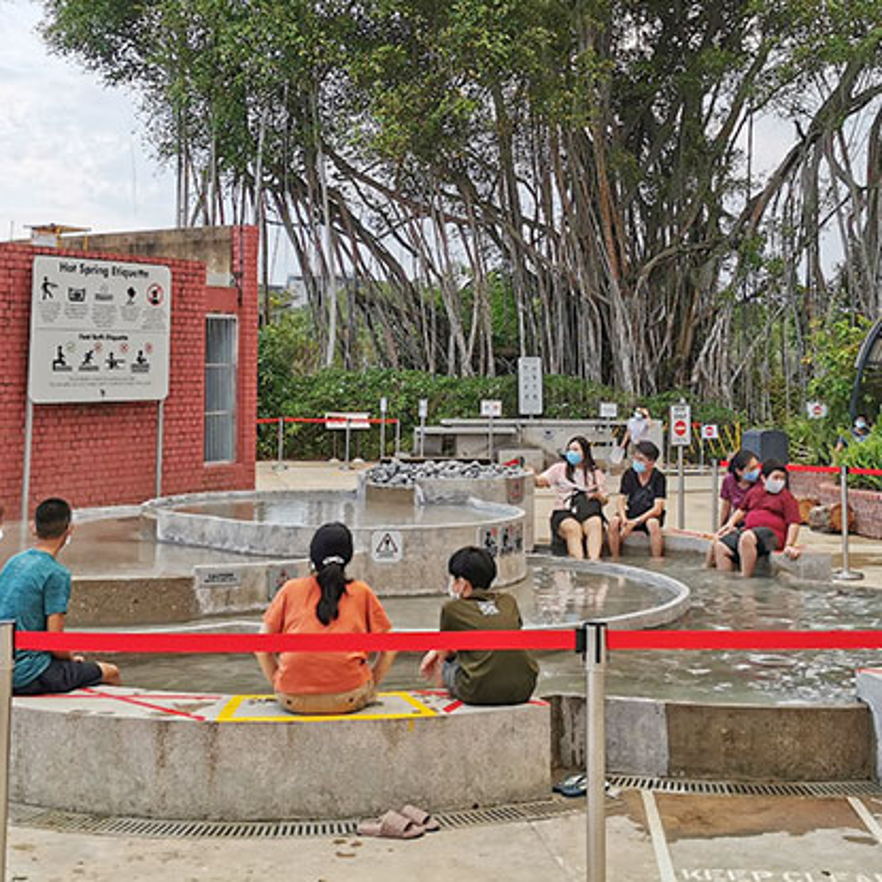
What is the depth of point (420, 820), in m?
4.152
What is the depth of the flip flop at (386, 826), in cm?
406.6
